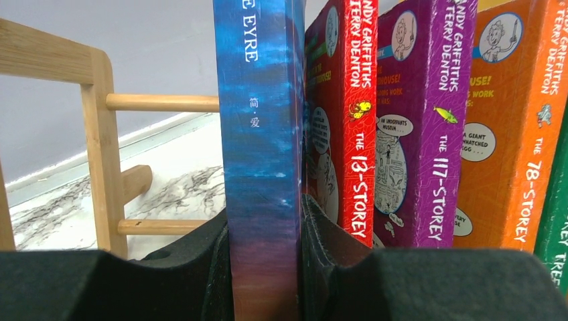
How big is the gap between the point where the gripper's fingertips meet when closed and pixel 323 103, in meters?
0.057

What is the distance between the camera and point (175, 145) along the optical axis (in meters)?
0.379

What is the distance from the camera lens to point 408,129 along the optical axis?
5.63 inches

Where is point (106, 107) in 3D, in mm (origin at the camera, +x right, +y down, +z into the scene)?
(-153, -48, 246)

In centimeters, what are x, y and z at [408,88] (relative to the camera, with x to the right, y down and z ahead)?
(6.0, -3.7, 14.1)

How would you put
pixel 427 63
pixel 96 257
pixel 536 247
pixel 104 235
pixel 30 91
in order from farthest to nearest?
pixel 30 91, pixel 104 235, pixel 536 247, pixel 427 63, pixel 96 257

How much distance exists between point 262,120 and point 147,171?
0.284 metres

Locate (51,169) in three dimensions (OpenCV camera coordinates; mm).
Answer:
(-286, 7, 350)

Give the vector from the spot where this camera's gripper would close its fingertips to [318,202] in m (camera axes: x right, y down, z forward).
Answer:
(0.026, 0.004, 0.021)

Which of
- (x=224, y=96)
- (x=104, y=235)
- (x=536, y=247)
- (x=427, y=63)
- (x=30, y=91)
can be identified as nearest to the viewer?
(x=224, y=96)

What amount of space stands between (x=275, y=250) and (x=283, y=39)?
0.069 m

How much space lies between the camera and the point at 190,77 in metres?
0.375

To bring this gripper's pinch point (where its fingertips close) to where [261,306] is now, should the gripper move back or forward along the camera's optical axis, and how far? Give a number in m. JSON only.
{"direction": "back", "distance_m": 0.045}

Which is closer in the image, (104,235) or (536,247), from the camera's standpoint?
(536,247)

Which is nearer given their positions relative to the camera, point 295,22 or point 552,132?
point 295,22

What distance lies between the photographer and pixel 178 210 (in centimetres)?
32.8

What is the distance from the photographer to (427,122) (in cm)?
13.5

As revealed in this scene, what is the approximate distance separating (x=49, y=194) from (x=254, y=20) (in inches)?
14.50

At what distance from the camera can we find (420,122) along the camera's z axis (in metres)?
0.136

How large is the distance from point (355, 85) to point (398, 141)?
0.139 ft

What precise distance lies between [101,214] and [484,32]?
1.002 feet

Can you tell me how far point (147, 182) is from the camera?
1.099 ft

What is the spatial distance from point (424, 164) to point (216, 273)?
0.111 meters

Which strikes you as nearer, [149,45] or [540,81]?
[540,81]

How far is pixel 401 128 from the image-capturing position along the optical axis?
148 millimetres

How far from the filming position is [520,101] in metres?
0.136

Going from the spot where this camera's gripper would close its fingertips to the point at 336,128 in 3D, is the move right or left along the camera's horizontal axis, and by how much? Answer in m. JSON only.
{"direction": "right", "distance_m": 0.031}
